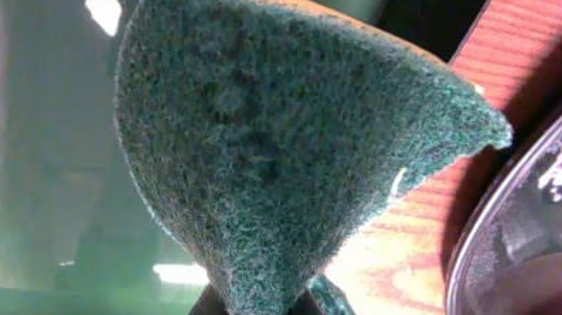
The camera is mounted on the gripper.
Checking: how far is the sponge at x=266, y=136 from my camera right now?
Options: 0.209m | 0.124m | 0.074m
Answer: 0.074m
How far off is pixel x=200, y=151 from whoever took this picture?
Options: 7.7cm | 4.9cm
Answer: 7.7cm
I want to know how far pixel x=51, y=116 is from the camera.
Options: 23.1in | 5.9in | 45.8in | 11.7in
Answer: 5.9in
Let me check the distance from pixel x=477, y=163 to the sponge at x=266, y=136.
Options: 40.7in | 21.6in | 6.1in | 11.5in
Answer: 6.1in
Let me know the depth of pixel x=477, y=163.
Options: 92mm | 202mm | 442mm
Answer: 202mm
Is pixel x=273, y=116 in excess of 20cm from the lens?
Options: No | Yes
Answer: No
